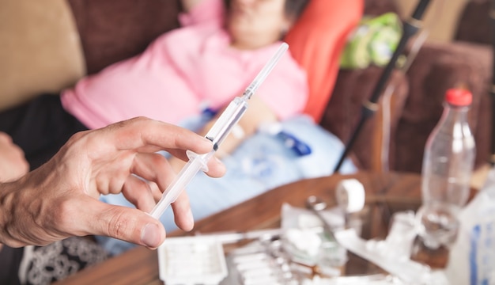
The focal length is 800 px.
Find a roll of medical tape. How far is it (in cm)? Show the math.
Position in the image: (350, 195)
Endpoints: (346, 179), (354, 211)
Size in the image = √((354 - 346)² + (211 - 179)²) = 33 px
Physical size ≈ 4.4 cm
Distance from the camera = focal length · physical size / size in the image = 800 · 4.4 / 33 = 106.7 cm
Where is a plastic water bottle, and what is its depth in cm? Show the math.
Position in the image: (447, 171)
Endpoints: (434, 248), (459, 89)
Size in the image = √((459 - 434)² + (248 - 89)²) = 161 px
Physical size ≈ 22.9 cm
Distance from the camera = focal length · physical size / size in the image = 800 · 22.9 / 161 = 113.8 cm
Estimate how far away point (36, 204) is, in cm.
74.1
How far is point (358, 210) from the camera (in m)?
1.07
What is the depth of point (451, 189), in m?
1.15
